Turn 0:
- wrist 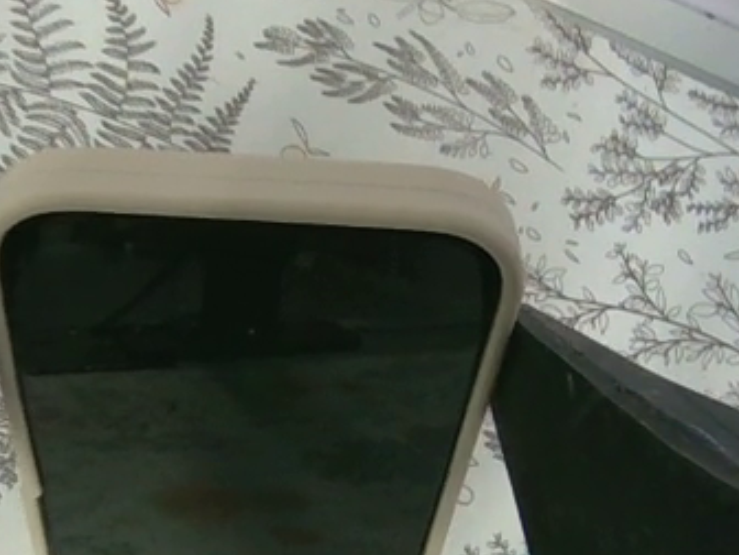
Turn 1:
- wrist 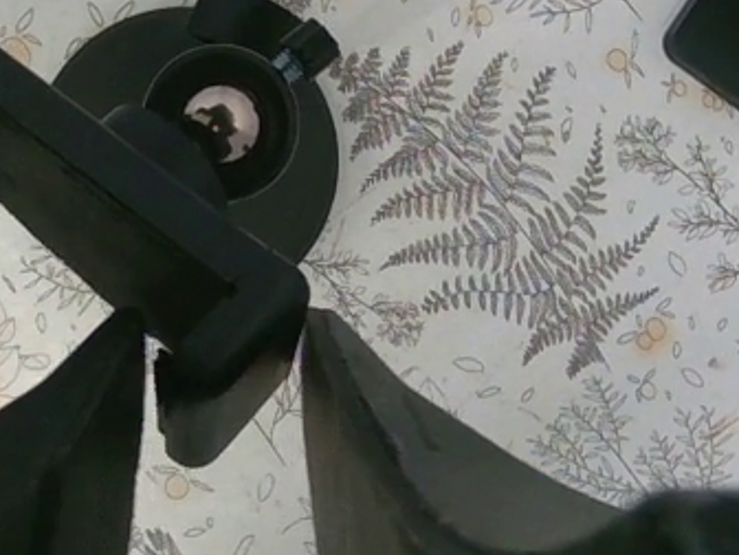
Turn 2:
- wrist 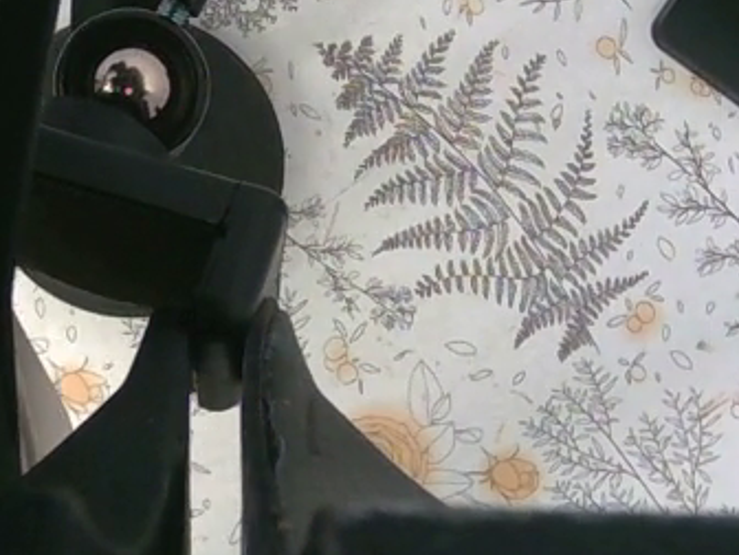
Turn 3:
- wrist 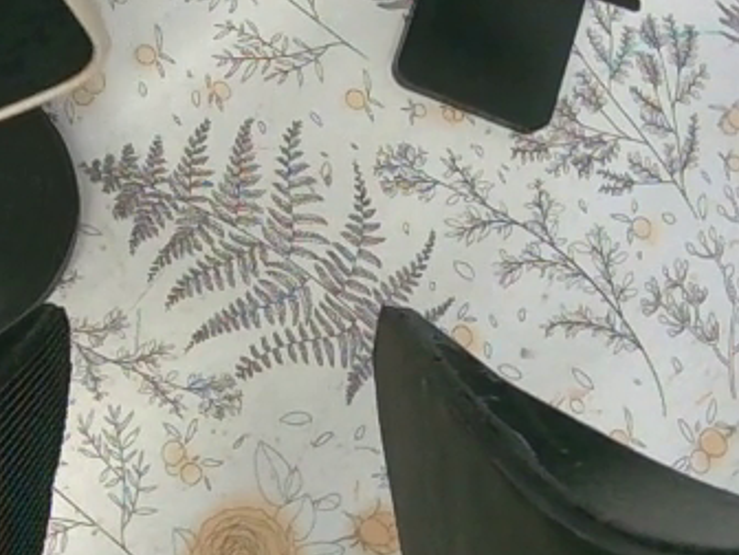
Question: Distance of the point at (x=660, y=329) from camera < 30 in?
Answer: yes

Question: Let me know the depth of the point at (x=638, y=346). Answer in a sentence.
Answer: Looking through the camera, the point at (x=638, y=346) is about 16.6 in away.

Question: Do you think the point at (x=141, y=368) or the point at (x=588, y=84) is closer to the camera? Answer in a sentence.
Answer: Between the point at (x=141, y=368) and the point at (x=588, y=84), the lens is nearest to the point at (x=141, y=368).

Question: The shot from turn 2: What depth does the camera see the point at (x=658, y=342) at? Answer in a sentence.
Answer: The point at (x=658, y=342) has a depth from the camera of 15.9 in.

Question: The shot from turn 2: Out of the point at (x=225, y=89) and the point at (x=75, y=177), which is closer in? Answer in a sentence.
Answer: Of the point at (x=75, y=177) and the point at (x=225, y=89), the one nearer the lens is the point at (x=75, y=177).

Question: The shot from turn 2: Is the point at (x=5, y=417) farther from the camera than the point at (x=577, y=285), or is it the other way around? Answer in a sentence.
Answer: Between the point at (x=5, y=417) and the point at (x=577, y=285), the object deeper in the scene is the point at (x=577, y=285).

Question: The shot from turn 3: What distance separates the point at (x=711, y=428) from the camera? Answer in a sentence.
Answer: The estimated depth of the point at (x=711, y=428) from the camera is 16.9 in.

